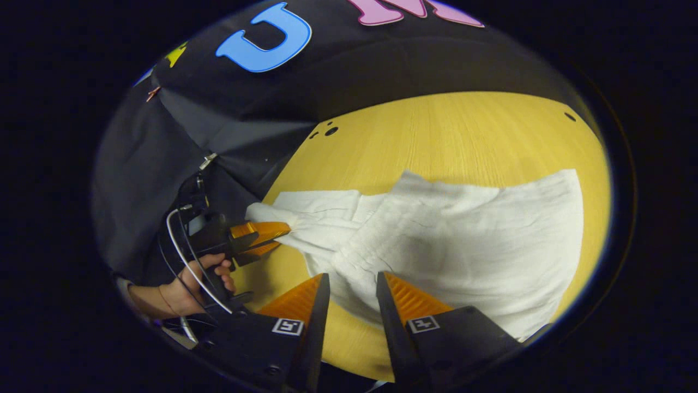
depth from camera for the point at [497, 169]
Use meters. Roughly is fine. The estimated depth of the point at [497, 169] from the camera is 0.19 meters.
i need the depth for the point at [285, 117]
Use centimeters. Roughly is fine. In camera coordinates, the point at [285, 117] has a depth of 56 centimeters.
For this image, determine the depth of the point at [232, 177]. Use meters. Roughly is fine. Seen from the camera, the point at [232, 177] lies at a depth of 0.74 meters.
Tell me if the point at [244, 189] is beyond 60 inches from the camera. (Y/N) N
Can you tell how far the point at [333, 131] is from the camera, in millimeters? From the lens, the point at [333, 131] is about 536 millimeters away.
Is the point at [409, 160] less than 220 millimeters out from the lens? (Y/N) N
